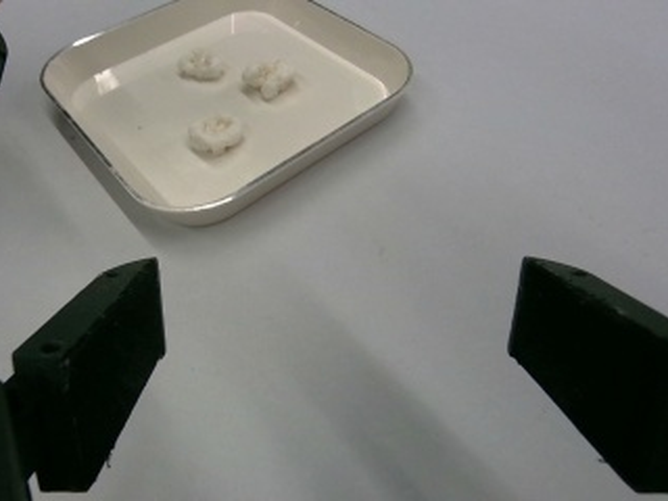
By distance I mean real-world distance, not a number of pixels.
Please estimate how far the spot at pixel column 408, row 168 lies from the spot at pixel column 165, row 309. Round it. From the spot at pixel column 408, row 168 to the spot at pixel column 165, row 309 it is 12 cm.
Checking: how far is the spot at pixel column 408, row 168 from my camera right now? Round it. From the lens, the spot at pixel column 408, row 168 is about 21 cm away.
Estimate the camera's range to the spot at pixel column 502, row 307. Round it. By my estimate, the spot at pixel column 502, row 307 is 17 cm from the camera.
